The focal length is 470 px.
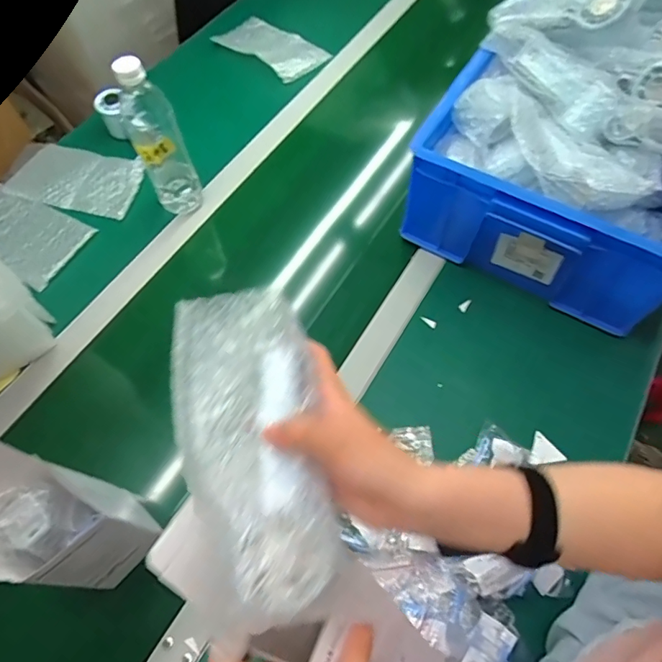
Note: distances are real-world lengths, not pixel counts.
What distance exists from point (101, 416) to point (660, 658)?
763 millimetres

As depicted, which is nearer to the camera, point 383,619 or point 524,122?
point 383,619

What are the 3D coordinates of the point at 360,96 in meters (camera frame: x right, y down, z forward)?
(0.087, -0.703, 1.405)

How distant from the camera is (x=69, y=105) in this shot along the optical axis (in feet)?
4.72

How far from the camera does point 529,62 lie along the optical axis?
1.941 feet

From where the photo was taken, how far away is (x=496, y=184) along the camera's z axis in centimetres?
52.3

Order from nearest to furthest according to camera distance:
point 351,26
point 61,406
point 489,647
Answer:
1. point 489,647
2. point 61,406
3. point 351,26

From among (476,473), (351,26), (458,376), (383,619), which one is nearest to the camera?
(476,473)

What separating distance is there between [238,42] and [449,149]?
576 millimetres

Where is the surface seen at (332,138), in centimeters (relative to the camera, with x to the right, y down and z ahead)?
(0.6, -64.5, 157.0)

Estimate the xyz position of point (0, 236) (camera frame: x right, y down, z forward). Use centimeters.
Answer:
(-49.1, -14.1, 69.6)

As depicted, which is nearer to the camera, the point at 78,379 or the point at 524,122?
the point at 524,122

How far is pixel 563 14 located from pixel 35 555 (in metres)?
0.80

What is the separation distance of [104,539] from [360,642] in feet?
0.91

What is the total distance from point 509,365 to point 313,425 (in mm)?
441

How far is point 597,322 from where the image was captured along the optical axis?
0.61 meters

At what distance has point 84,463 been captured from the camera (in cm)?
73.7

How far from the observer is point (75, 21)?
1.41 metres

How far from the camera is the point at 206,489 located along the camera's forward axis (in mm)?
266

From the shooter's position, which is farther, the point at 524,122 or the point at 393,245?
the point at 393,245

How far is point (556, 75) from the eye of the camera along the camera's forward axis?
1.887 ft

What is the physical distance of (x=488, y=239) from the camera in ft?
2.03

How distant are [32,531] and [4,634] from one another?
57.7cm
